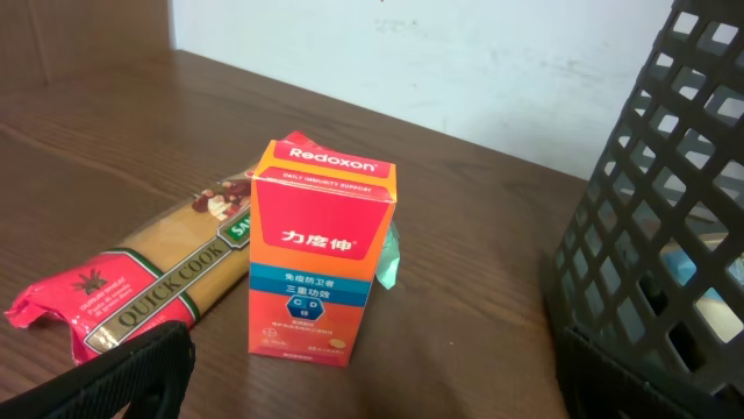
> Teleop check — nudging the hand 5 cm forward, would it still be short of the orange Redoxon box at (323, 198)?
Yes
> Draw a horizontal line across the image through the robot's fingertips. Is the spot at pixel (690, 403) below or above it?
Below
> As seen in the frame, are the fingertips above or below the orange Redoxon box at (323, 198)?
Below
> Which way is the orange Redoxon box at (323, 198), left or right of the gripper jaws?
Left
